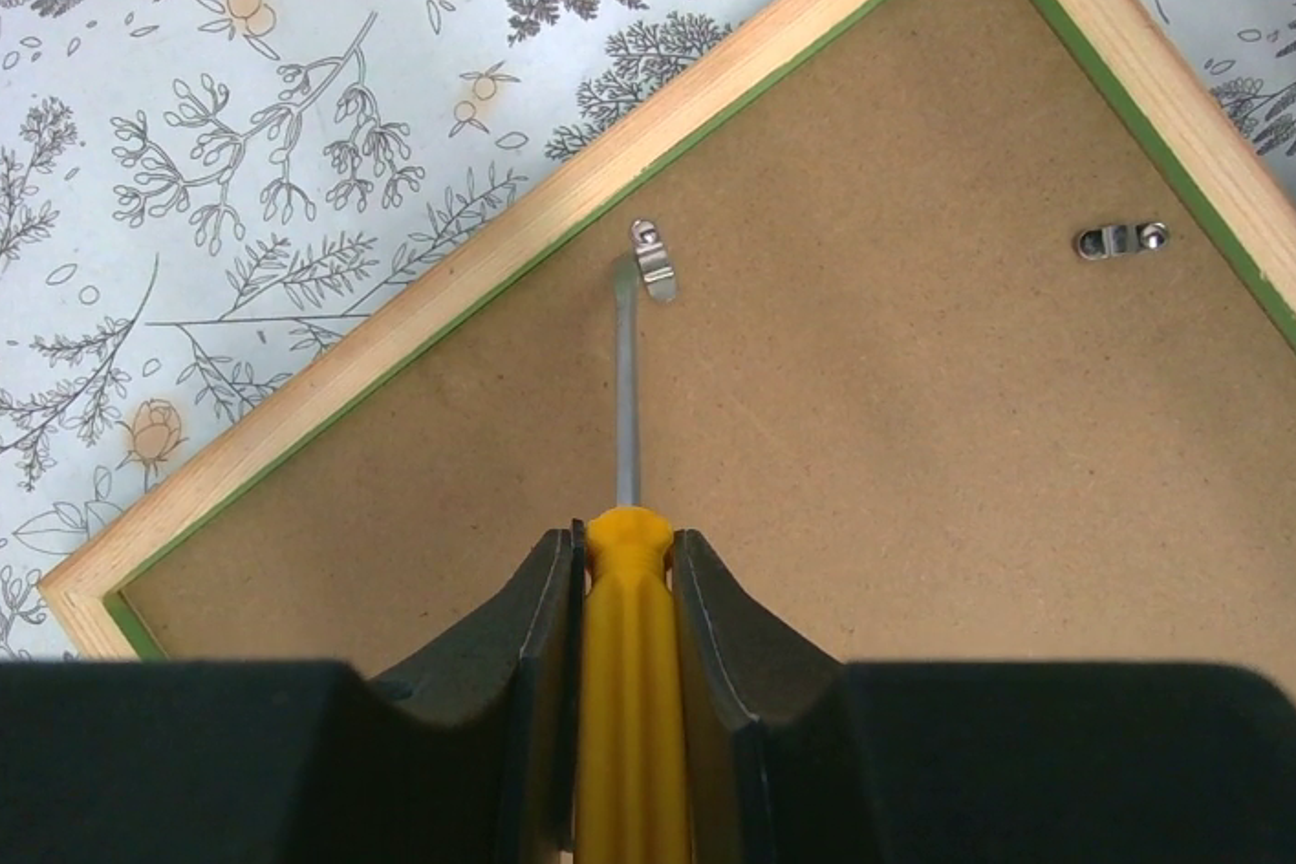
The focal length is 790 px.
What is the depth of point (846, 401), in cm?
21.1
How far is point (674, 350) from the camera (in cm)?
21.5
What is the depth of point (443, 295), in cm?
21.3
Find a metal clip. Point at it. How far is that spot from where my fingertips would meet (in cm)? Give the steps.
Where the fingertips would meet: at (631, 538), depth ≈ 14.9 cm
Metal clip: at (1121, 238), depth ≈ 20.0 cm
Forward = object depth - fingertip depth = 20.0 - 14.9 = 5.1 cm
Right of the fingertips ≈ 12.5 cm
Down from the fingertips ≈ -7.0 cm
Straight-line distance = √(forward² + right² + down²) = √(5.1² + 12.5² + (-7.0)²) = 15.2 cm
